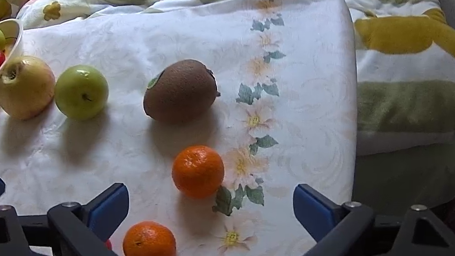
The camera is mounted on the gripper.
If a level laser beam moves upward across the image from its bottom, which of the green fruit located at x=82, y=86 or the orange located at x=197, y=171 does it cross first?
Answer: the orange
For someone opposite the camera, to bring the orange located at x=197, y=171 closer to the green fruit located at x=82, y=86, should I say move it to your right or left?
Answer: right
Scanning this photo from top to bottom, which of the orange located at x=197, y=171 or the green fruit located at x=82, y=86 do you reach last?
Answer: the orange
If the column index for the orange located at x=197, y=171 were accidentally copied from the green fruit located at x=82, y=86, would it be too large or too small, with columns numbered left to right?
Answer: too small
